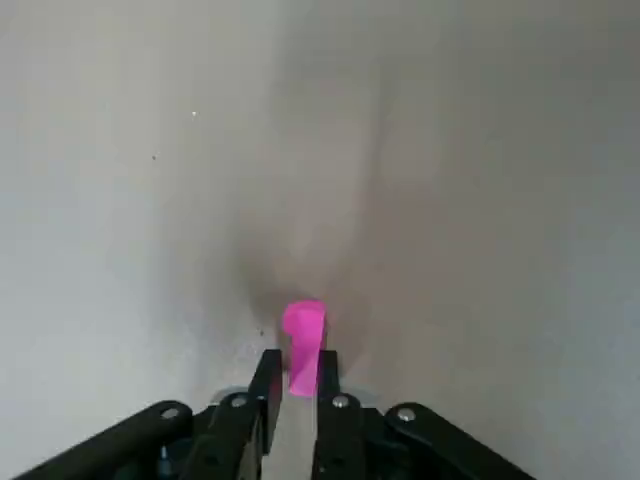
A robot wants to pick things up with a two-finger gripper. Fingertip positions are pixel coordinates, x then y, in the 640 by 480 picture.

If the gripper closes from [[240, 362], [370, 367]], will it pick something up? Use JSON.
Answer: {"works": false, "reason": "slips"}

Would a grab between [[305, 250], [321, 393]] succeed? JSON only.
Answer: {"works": true}

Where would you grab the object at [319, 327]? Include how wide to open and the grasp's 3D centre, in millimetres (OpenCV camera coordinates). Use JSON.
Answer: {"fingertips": [[262, 328], [352, 321]], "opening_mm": 39, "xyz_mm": [-6, 34, 163]}

